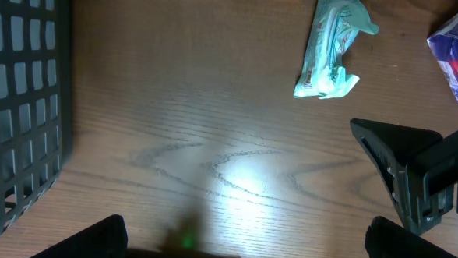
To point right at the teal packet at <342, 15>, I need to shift 3.8 inches right and 2.9 inches up.
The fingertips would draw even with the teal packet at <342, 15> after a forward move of 8.1 inches.
